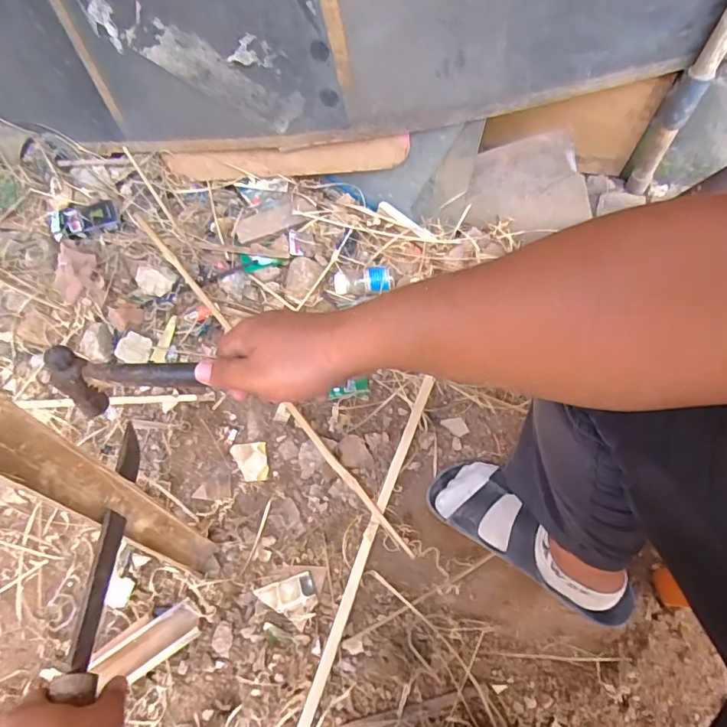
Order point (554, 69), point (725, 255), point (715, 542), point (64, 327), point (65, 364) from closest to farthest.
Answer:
1. point (725, 255)
2. point (715, 542)
3. point (65, 364)
4. point (554, 69)
5. point (64, 327)

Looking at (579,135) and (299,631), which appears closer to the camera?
(299,631)

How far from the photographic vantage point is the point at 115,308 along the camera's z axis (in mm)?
782

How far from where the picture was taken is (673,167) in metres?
0.821

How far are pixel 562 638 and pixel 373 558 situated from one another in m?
0.248

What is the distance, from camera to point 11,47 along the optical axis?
798mm

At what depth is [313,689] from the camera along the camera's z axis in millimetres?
552

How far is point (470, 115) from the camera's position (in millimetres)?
699

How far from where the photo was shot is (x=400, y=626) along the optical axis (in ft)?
1.934

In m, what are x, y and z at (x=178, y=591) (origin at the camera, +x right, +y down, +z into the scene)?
(-0.243, 0.300, 0.635)

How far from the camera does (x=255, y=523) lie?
65.6 cm

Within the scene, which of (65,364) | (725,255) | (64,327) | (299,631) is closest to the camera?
(725,255)

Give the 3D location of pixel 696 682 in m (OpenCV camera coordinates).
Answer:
(0.392, 0.375, 0.569)

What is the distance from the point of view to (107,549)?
0.421 metres

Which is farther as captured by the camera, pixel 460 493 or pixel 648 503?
pixel 460 493

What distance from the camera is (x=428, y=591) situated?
0.617 meters

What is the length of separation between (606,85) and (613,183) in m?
0.210

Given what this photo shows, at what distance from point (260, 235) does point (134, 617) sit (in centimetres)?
59.1

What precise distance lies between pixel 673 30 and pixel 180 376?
76.4 cm

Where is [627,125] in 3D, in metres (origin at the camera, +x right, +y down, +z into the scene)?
(0.430, -0.388, 0.789)

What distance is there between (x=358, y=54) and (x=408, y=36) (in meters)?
0.068

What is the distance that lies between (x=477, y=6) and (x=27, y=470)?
68.1 cm

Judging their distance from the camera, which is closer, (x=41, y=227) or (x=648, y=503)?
(x=648, y=503)
